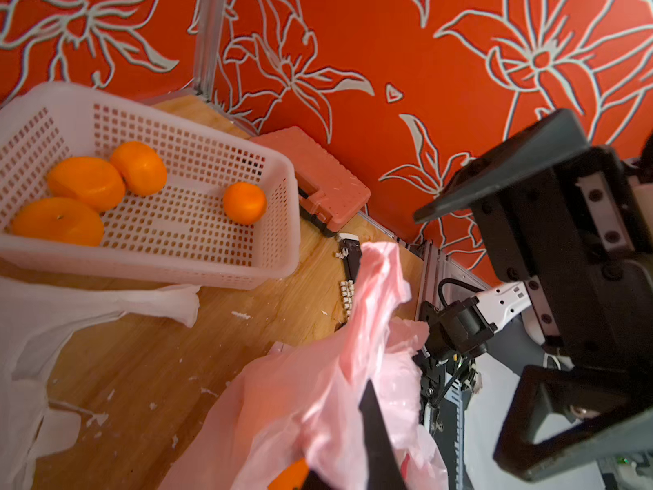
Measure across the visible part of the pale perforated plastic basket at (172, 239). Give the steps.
True span ≈ 25.3 cm
Edge pixels: (121, 277), (137, 103)
Apparent span = √((137 − 121)² + (277 − 103)²) = 175 px
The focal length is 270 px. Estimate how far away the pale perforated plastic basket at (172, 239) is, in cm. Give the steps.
Depth = focal length × true span / apparent span = 270 × 25.3 / 175 = 39.0 cm
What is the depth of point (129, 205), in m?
0.43
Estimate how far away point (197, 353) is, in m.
0.36
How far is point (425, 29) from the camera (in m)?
0.54
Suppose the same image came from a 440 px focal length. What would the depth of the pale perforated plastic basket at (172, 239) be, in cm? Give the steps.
Depth = focal length × true span / apparent span = 440 × 25.3 / 175 = 63.6 cm
